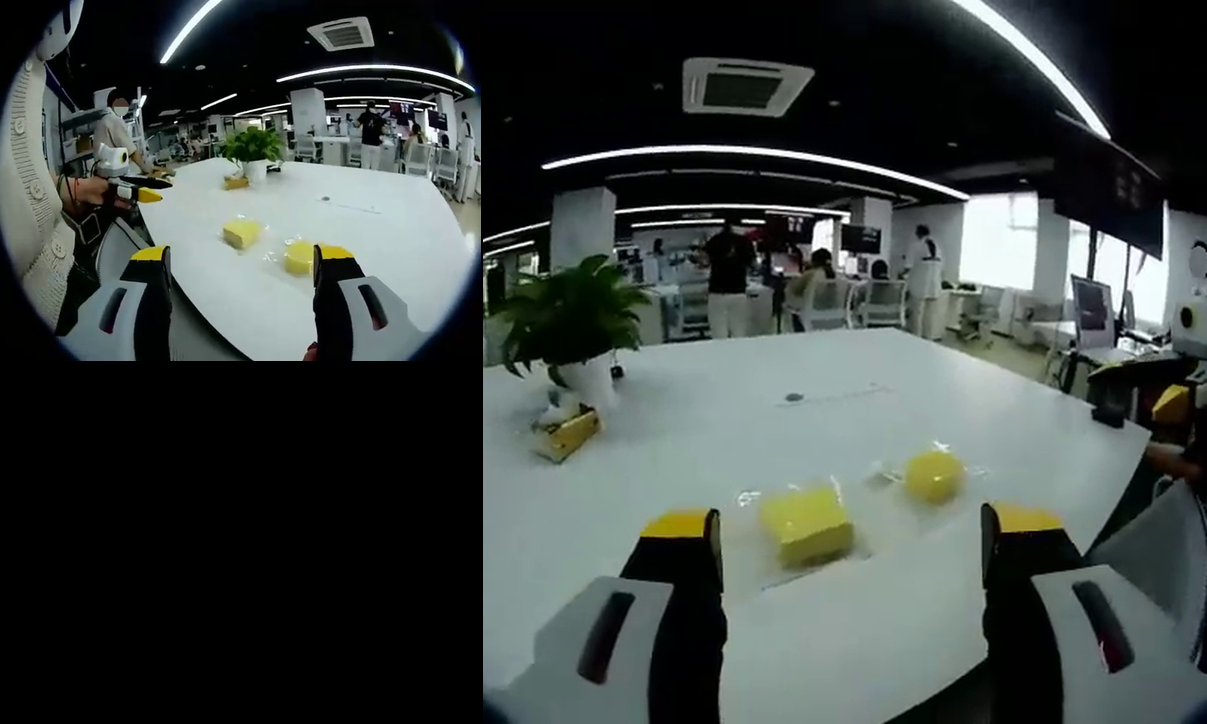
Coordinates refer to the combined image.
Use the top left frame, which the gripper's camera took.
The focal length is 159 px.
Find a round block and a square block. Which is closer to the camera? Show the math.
Round block: pixel (301, 257), depth: about 29.1 cm
Square block: pixel (241, 232), depth: about 41.3 cm
Depths: 29.1 < 41.3
Closer to the camera: round block
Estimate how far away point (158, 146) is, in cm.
520.2
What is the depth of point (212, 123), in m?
5.653
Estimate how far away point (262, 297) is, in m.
0.244
